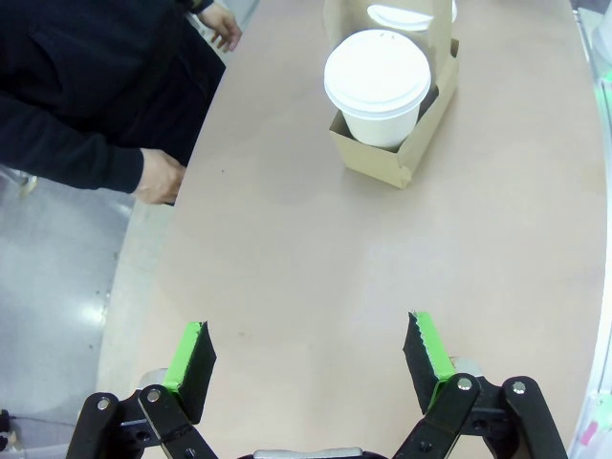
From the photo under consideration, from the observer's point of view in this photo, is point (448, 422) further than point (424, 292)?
No

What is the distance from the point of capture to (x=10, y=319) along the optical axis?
1.526 m

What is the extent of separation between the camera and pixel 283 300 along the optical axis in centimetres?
42.3

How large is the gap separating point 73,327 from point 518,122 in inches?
90.12

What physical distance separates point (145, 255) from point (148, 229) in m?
0.141

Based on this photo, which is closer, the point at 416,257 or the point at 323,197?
the point at 416,257

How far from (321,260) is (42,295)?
220.8 centimetres

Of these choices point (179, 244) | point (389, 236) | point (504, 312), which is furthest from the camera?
point (179, 244)

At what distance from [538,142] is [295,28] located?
1.441 ft

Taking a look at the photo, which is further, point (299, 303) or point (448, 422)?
point (299, 303)

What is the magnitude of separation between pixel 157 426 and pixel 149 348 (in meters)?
0.455

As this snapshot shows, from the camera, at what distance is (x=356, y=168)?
42.6cm

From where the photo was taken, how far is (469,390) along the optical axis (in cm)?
8.4

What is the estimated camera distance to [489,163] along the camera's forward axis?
0.381 m

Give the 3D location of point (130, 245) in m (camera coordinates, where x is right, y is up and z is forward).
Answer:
(-0.964, -0.059, 1.745)

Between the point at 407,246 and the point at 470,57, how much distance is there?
11.77 inches

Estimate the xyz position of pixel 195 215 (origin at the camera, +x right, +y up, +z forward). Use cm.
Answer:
(-16.4, 2.8, 49.9)

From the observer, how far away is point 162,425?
78 millimetres

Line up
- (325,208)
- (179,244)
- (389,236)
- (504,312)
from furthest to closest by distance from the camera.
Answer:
1. (179,244)
2. (325,208)
3. (389,236)
4. (504,312)

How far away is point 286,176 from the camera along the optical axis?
0.465 metres

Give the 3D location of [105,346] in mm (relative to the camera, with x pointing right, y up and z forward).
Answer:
(-1114, -623, 1642)

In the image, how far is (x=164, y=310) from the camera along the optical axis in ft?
1.562

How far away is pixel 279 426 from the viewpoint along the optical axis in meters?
0.382
